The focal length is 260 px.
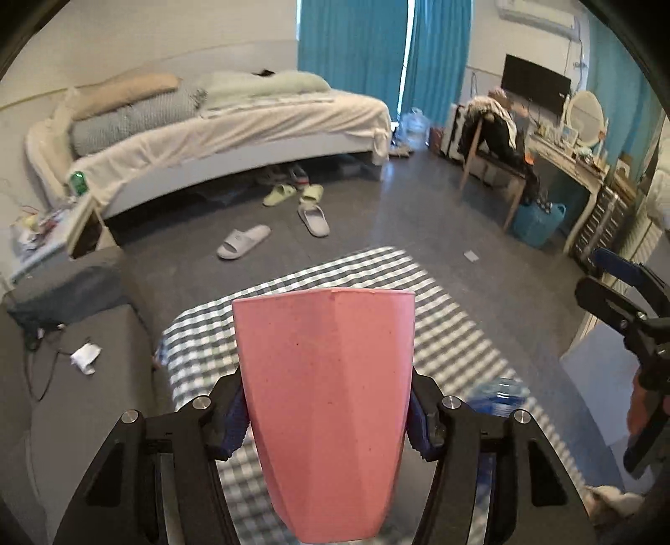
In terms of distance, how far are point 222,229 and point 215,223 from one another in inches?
3.23

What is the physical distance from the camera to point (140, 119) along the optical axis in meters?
0.878

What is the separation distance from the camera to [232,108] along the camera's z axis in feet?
3.637

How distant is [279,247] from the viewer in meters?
1.190

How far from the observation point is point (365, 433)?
0.234ft

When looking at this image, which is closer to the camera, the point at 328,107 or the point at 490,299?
the point at 490,299

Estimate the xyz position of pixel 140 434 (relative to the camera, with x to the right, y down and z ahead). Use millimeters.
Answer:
(-55, 43, 52)

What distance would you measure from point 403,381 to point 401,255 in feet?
1.186

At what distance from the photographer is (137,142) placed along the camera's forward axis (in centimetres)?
87.4

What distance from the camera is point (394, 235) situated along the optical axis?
1.299 metres

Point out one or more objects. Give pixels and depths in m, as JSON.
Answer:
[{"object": "pink cup", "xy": [328, 415], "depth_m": 0.071}]

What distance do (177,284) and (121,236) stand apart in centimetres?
75.8

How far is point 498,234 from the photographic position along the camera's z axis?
1418 millimetres

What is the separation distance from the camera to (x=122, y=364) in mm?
453

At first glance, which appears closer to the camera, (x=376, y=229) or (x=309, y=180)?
(x=376, y=229)

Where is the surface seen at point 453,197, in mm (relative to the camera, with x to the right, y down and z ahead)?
(966, -687, 1693)

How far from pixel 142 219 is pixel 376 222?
1511 mm

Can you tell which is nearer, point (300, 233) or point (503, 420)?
point (503, 420)
